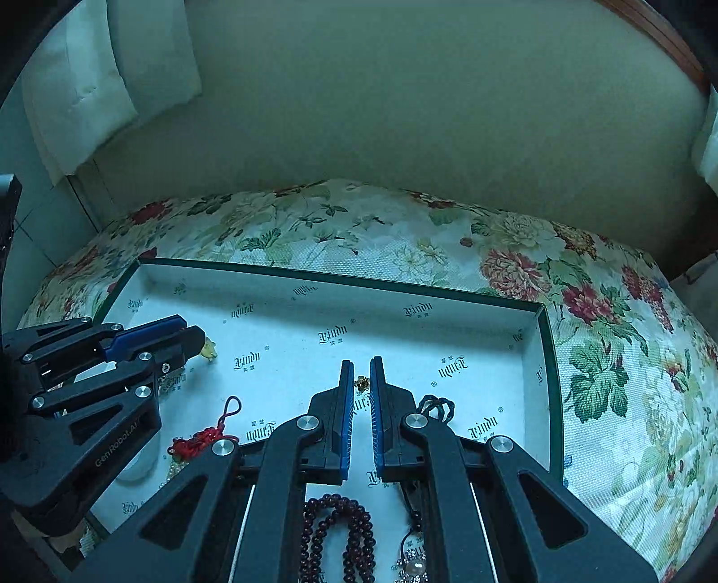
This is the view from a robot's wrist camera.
How far from the camera would you say the spot at (484, 100) is (inches)? No need to be exact. Number only. 10
The spot at (564, 406) and the spot at (289, 176): which one is nearer to the camera? spot at (564, 406)
Which has more distance from the camera: the spot at (307, 181) or the spot at (333, 79)? spot at (307, 181)
More than 10 inches between the camera and the spot at (304, 152)? Yes or no? yes
Between the spot at (304, 152) and the spot at (177, 177), what's the distance (inches)? No need to be exact. Number only. 9
